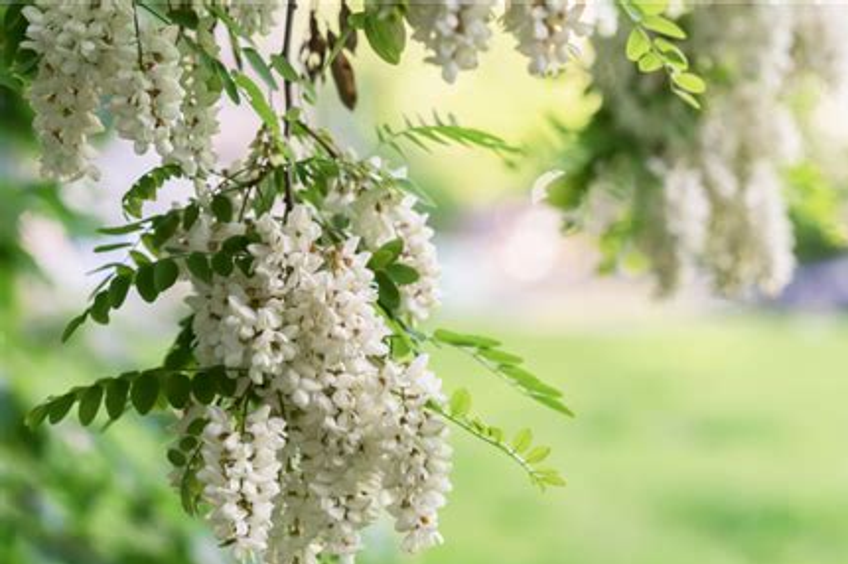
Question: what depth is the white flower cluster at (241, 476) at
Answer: Approximately 5.7 feet.

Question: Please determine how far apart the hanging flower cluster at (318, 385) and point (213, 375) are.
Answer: Approximately 0.3 feet.

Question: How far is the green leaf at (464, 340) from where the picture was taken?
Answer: Approximately 6.5 feet.

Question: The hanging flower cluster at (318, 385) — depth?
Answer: Approximately 5.7 feet.

